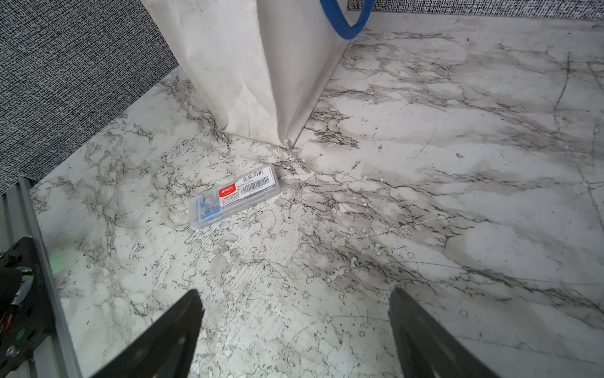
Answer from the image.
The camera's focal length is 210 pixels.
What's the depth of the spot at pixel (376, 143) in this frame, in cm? Approx. 28.1 cm.
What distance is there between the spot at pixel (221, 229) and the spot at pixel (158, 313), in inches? Approx. 4.2 in.
